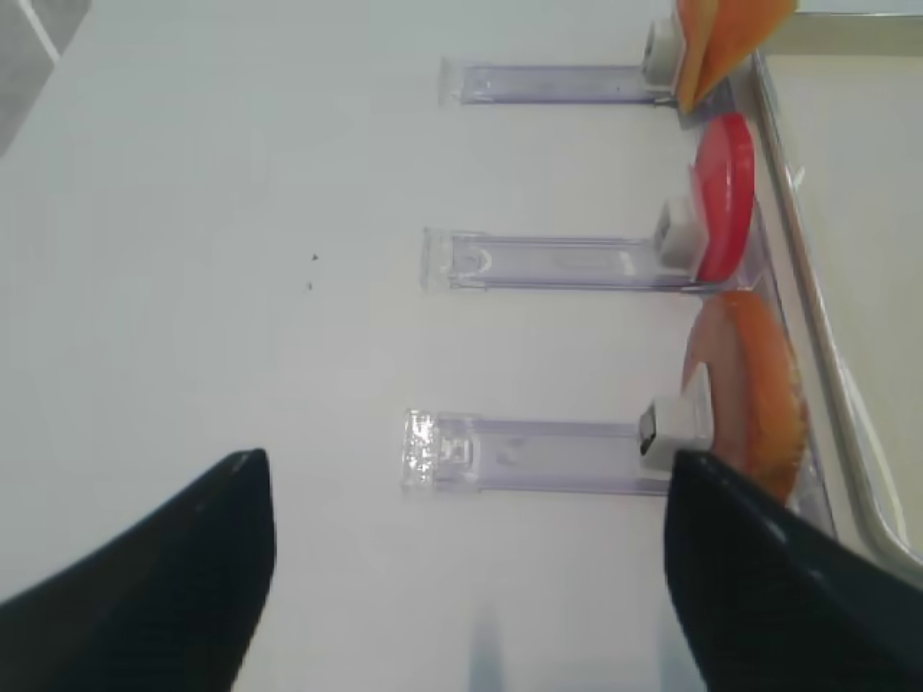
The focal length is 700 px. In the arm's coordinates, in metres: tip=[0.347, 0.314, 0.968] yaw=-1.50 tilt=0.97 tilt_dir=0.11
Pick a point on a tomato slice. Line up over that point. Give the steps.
Tomato slice: pixel (724, 195)
Going straight down, the gripper lands at: (496, 660)
Error right in the picture ≈ 0.113 m
Error up in the picture ≈ 0.183 m
Picture right, in the arm's axes = (cos(yaw), sin(yaw)) = (cos(-1.50), sin(-1.50)) = (0.071, -0.997)
Picture up, in the arm's axes = (-sin(yaw), cos(yaw)) = (0.997, 0.071)
Move = error right * picture right + error up * picture up = 0.113 * (0.071, -0.997) + 0.183 * (0.997, 0.071) = (0.190, -0.100) m
Goal = tip + move = (0.347, 0.314) + (0.190, -0.100) = (0.537, 0.214) m
Distance to move = sqrt(0.190^2 + (-0.100)^2) = 0.215 m
Lined up to begin with (within 0.02 m)? 0.215 >= 0.02, so no
